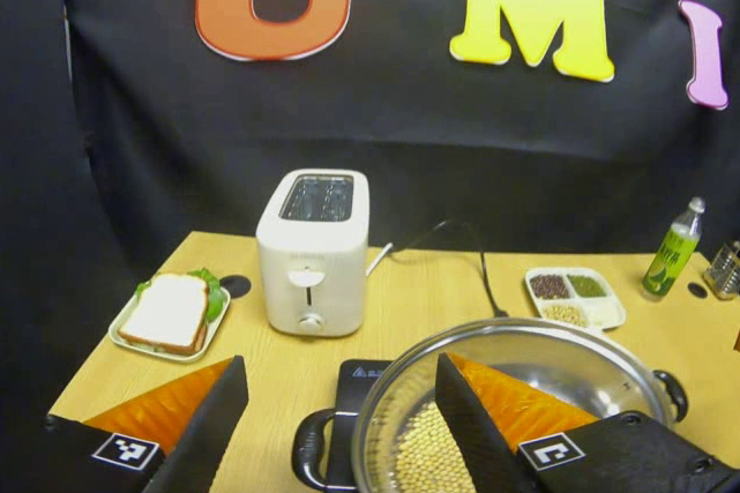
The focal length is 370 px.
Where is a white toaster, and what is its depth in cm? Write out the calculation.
Position in the image: (314, 219)
Endpoints: (259, 250), (366, 254)
Size in the image = √((366 − 259)² + (254 − 250)²) = 107 px
True size ≈ 10.8 cm
Depth = focal length × true size / size in the image = 370 × 10.8 / 107 = 37.3 cm
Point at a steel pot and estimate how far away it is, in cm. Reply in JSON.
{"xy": [561, 358], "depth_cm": 27.0}
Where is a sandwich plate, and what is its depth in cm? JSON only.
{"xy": [150, 350], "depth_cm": 34.1}
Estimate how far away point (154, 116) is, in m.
0.594
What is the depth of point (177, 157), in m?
0.634
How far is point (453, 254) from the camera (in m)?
0.606
